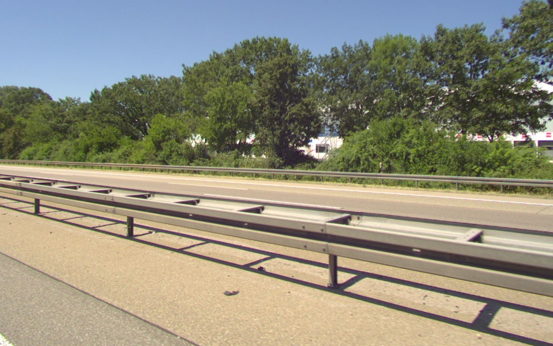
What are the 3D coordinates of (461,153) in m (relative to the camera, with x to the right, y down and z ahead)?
(10.07, -1.09, 22.77)

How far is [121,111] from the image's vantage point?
6820 centimetres

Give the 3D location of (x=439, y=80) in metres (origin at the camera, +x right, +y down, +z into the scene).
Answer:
(15.28, -8.47, 38.52)

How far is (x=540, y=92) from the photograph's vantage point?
3641cm

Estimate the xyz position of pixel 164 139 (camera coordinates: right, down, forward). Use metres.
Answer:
(-11.52, -3.35, 41.47)

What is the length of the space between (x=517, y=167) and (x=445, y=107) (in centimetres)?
1823

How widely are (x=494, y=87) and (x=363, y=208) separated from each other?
3135 cm

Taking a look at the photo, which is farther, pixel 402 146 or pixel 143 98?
pixel 143 98

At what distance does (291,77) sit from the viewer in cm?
3126

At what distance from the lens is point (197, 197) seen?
1436 cm

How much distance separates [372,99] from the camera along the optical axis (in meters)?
40.9

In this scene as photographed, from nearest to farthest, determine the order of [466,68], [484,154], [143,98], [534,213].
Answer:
1. [534,213]
2. [484,154]
3. [466,68]
4. [143,98]

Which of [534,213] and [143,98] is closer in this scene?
[534,213]

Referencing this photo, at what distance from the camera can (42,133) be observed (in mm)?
72220

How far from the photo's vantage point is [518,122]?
36770 millimetres

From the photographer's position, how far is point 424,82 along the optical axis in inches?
1428

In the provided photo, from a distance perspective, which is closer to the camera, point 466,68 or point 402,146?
point 402,146

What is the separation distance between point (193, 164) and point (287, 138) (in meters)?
10.5

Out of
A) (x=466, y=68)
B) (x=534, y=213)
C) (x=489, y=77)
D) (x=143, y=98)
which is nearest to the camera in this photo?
(x=534, y=213)

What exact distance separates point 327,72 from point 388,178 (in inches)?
811

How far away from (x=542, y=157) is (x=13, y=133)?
73982 mm

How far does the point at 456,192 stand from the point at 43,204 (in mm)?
17572

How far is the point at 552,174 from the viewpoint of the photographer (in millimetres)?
20985
